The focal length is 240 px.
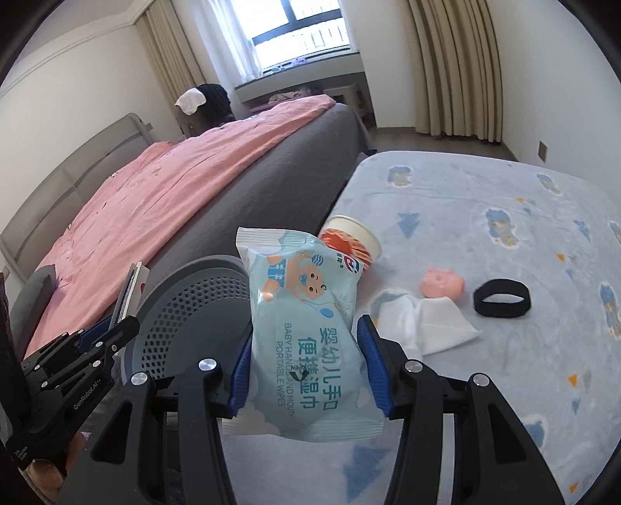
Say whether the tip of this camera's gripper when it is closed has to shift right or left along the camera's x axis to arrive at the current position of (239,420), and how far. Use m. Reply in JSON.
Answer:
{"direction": "left", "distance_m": 0.033}

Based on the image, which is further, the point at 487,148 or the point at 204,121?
the point at 204,121

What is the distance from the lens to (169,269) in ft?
1.285

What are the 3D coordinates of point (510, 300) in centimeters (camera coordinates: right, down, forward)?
(21.9, 4.4, 19.2)

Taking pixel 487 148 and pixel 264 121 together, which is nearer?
pixel 264 121

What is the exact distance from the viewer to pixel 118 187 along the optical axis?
1335 mm

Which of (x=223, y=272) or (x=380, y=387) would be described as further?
(x=223, y=272)

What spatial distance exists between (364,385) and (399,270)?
19.9 cm

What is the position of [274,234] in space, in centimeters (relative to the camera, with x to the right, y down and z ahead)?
(-2.1, -1.4, 13.3)

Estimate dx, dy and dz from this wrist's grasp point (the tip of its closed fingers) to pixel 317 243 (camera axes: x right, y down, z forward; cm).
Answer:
(0.2, -4.5, 0.2)

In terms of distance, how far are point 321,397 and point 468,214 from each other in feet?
1.097

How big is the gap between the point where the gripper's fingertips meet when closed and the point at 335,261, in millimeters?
38

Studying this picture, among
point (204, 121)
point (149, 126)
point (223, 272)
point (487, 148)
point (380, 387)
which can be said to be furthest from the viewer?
point (149, 126)

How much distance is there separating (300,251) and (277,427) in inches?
3.33

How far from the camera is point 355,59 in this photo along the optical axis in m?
1.452

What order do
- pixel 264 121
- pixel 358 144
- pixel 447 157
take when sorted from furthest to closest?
1. pixel 358 144
2. pixel 264 121
3. pixel 447 157

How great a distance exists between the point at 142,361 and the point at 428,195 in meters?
0.543

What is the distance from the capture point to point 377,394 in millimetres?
77

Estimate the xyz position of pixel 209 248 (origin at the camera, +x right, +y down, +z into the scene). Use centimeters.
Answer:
(-20.2, -2.4, 44.5)

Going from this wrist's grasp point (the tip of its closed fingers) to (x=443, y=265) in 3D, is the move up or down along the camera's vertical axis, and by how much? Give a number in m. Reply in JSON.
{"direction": "up", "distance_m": 0.030}

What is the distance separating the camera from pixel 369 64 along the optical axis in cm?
134.0

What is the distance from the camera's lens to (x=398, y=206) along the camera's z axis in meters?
0.347

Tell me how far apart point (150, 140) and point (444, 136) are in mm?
2717

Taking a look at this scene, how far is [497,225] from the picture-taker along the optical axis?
0.265 metres

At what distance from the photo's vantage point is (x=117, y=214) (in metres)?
0.581

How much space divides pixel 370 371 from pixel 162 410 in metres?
0.083

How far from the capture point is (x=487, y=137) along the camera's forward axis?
1.249m
